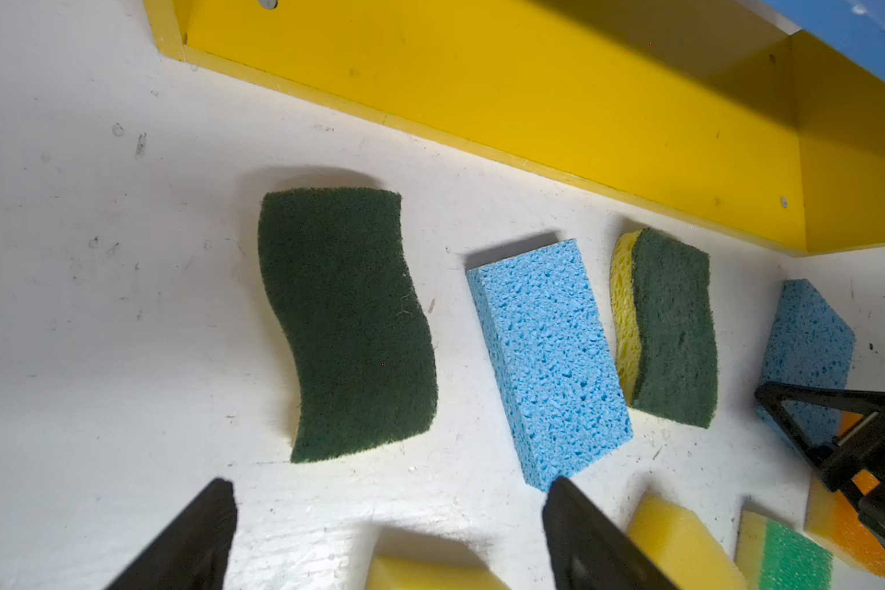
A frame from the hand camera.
The width of the dark-green sponge is 2.5 inches.
The dark-green sponge is at a depth of 6.8 inches.
